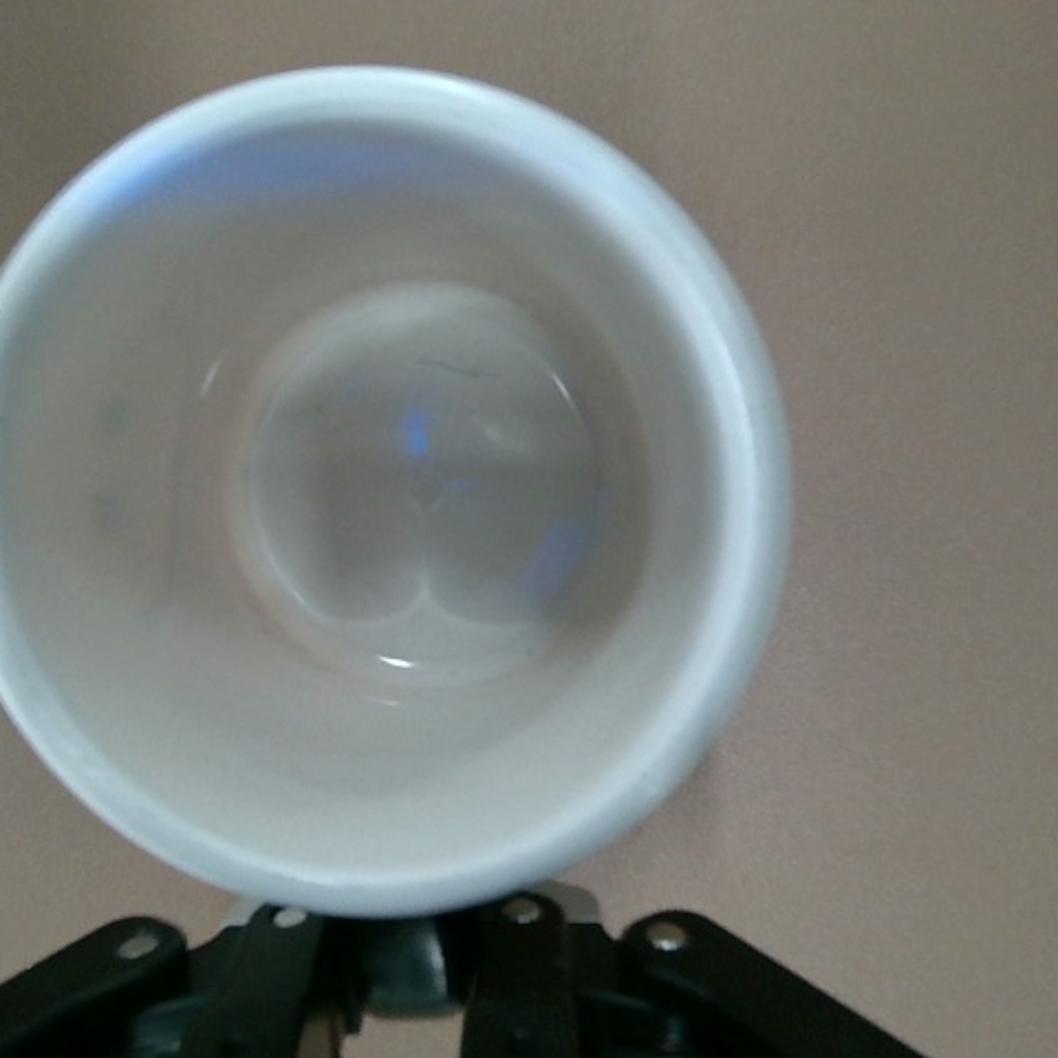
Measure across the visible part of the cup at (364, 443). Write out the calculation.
True size ≈ 9.6 cm
Edges: (364, 69), (364, 915)
Apparent size = 915 - 69 = 846 px
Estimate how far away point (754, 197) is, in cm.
17.2
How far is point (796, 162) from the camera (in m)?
0.172
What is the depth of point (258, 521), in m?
0.175
